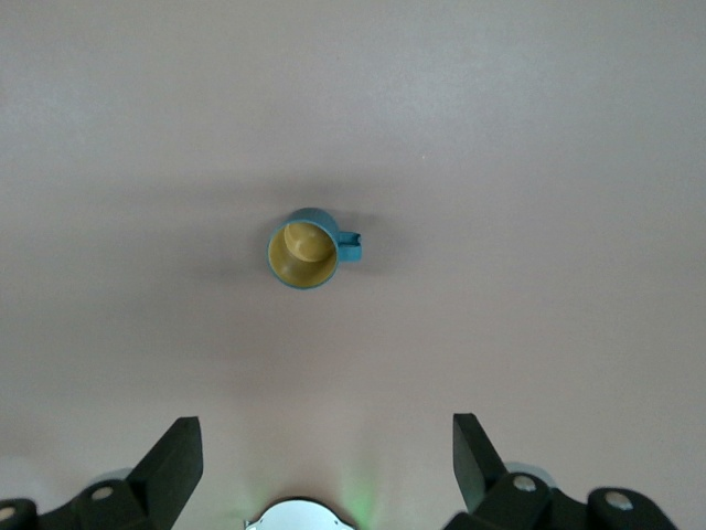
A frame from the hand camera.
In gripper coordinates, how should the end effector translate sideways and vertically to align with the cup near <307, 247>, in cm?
Go 5.0 cm left and 3.7 cm up.

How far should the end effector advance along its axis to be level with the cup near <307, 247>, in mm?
Roughly 413 mm.

